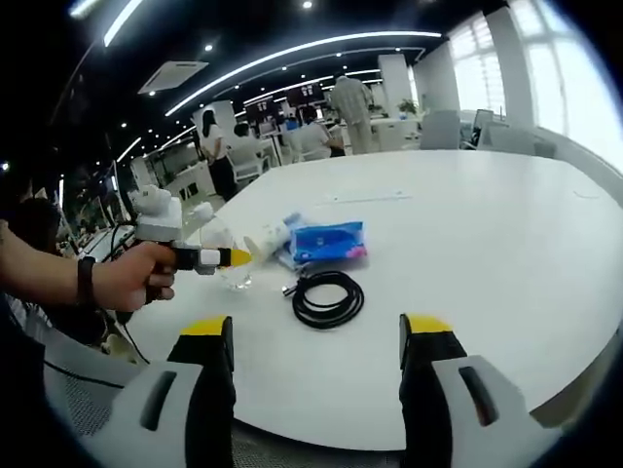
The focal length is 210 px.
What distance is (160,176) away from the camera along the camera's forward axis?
445.3 cm

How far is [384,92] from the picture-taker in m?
4.328

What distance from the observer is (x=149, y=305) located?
36.3 centimetres

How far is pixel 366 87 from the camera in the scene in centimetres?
226.6

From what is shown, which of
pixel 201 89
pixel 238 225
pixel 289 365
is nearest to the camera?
pixel 289 365

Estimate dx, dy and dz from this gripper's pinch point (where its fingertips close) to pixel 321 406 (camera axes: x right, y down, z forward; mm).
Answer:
(-4, 142, 42)

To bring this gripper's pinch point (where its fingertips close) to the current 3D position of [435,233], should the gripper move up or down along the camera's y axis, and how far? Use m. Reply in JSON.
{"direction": "up", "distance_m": 0.049}

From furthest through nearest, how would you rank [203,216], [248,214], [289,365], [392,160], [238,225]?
[392,160], [248,214], [238,225], [203,216], [289,365]

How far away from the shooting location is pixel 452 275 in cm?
27.9

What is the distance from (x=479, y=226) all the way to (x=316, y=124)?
2577 mm

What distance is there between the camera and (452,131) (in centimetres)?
164.2

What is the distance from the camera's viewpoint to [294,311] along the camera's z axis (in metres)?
0.296

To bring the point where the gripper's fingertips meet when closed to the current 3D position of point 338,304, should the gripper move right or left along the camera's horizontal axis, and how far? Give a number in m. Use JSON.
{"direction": "right", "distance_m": 0.023}

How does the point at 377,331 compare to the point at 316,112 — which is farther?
the point at 316,112

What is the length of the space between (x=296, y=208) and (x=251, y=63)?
14.258 feet

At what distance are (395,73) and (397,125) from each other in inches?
118.26

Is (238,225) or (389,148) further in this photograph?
(389,148)

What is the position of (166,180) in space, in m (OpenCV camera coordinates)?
(-4.211, -1.416, 4.631)

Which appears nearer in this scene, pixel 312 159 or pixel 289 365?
pixel 289 365

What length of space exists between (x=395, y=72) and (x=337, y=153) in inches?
148.78

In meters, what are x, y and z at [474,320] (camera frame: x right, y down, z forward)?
(0.220, 0.124, 0.200)

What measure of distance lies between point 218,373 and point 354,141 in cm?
303.2

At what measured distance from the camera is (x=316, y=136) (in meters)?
2.531

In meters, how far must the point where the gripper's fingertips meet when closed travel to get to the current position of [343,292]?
0.197

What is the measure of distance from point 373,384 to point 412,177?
655 millimetres

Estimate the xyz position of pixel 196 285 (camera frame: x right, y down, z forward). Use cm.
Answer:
(-27.3, 12.5, 40.5)

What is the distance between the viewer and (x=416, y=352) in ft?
0.216
